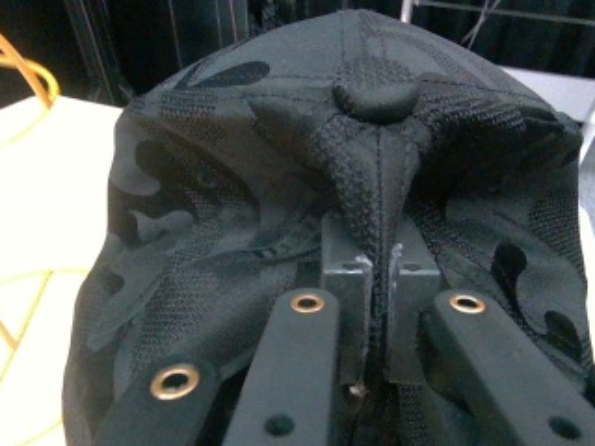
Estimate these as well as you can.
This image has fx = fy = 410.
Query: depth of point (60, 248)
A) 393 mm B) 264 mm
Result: A
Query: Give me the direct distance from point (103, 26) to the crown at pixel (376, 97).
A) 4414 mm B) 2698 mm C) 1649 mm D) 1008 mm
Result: C
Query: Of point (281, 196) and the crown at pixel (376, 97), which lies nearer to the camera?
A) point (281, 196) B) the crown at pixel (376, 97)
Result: B
